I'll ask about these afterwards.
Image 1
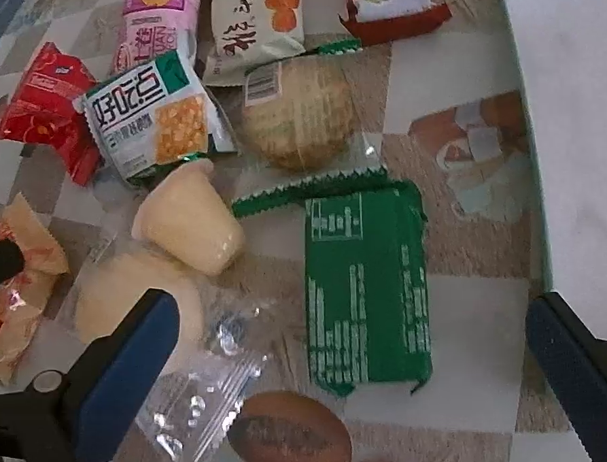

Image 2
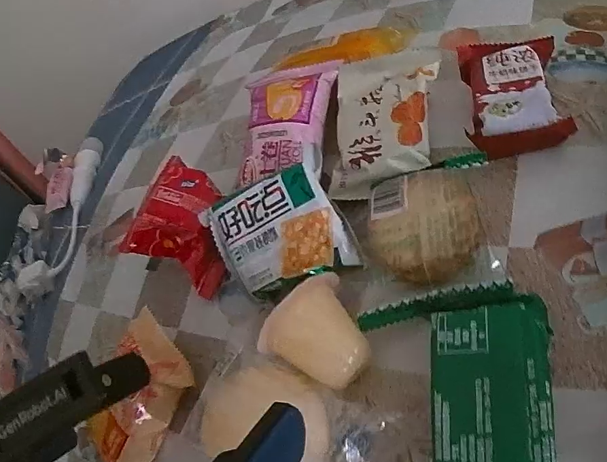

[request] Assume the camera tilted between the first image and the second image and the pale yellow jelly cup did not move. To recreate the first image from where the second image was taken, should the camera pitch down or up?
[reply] Down.
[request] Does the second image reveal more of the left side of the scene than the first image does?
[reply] Yes.
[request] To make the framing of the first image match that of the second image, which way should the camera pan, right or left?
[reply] Left.
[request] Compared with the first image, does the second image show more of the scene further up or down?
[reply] Up.
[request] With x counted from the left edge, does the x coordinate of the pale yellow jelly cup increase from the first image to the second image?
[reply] Yes.
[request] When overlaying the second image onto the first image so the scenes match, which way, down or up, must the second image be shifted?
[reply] Up.
